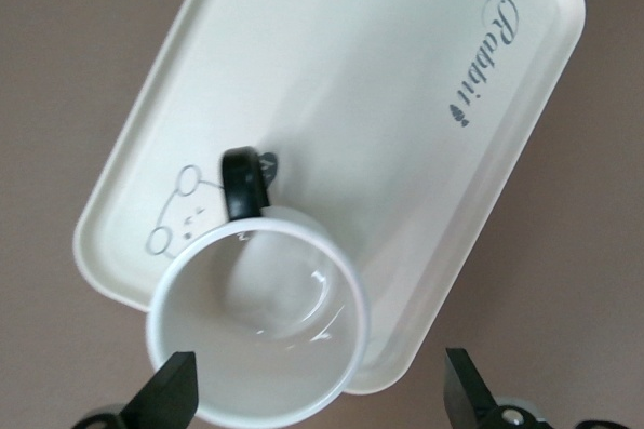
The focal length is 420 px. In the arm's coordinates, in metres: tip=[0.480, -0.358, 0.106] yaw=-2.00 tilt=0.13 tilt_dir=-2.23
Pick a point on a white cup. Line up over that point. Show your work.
White cup: at (259, 316)
Going straight down, the gripper lands at: (312, 280)
Error right in the image ≈ -0.034 m
Error up in the image ≈ -0.020 m
Image right, in the arm's axes = (cos(yaw), sin(yaw)) = (cos(-2.00), sin(-2.00)) = (-0.416, -0.909)
Image up, in the arm's axes = (-sin(yaw), cos(yaw)) = (0.909, -0.416)
Move = error right × image right + error up × image up = -0.034 × (-0.416, -0.909) + (-0.020) × (0.909, -0.416) = (-0.004, 0.039) m
Goal = tip + move = (0.480, -0.358) + (-0.004, 0.039) = (0.476, -0.319) m
Distance to move = √((-0.004)² + 0.039²) = 0.039 m
Lined up before the move (within 0.02 m)? 0.039 ≥ 0.02, so no
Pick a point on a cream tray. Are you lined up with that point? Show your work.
Cream tray: at (357, 79)
Going straight down, the gripper lands at: (312, 280)
Error right in the image ≈ 0.032 m
Error up in the image ≈ 0.127 m
Image right, in the arm's axes = (cos(yaw), sin(yaw)) = (cos(-2.00), sin(-2.00)) = (-0.416, -0.909)
Image up, in the arm's axes = (-sin(yaw), cos(yaw)) = (0.909, -0.416)
Move = error right × image right + error up × image up = 0.032 × (-0.416, -0.909) + 0.127 × (0.909, -0.416) = (0.102, -0.082) m
Goal = tip + move = (0.480, -0.358) + (0.102, -0.082) = (0.582, -0.440) m
Distance to move = √(0.102² + (-0.082)²) = 0.131 m
Lined up (within 0.02 m)? 0.131 ≥ 0.02, so no
